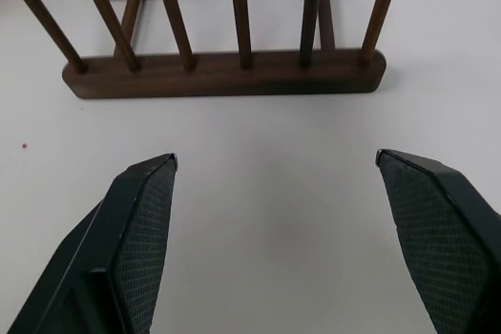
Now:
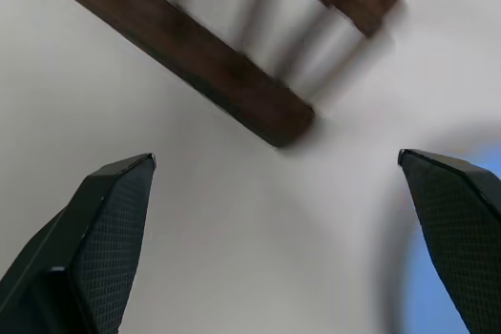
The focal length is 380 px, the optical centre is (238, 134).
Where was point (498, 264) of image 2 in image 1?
on the gripper
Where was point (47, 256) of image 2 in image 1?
on the gripper
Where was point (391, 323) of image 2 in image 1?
out of view
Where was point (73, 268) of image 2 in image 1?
on the gripper
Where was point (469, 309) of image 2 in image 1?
on the gripper
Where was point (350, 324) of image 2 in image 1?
out of view
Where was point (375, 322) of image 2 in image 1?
out of view
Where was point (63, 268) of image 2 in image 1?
on the gripper
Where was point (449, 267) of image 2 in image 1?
on the gripper
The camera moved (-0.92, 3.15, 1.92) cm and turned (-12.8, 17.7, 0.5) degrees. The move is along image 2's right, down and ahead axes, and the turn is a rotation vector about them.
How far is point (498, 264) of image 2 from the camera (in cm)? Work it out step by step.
Match in image 1: it moves with the camera, so can't triangulate
Depth by eye ~ 6.6 cm
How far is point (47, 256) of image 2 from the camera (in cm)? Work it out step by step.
Match in image 1: it moves with the camera, so can't triangulate
Depth by eye ~ 6.0 cm
